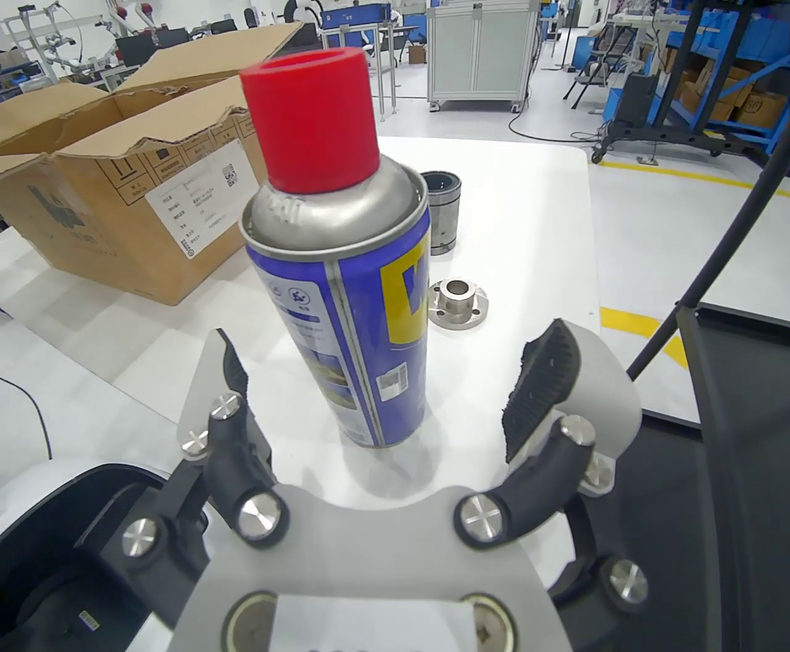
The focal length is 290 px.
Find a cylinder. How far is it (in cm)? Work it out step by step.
Location: (442, 209)
Endpoints: (440, 171), (450, 250)
Size in the image = sqrt((450 - 440)**2 + (250 - 171)**2) = 80 px
Real size ~ 8.0 cm
Depth = focal length * real size / size in the image = 290 * 8.0 / 80 = 29.0 cm
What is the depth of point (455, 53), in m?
2.483
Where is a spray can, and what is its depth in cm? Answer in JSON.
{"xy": [345, 290], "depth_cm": 8.9}
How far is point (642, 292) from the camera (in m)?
1.122
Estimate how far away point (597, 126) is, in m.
2.293
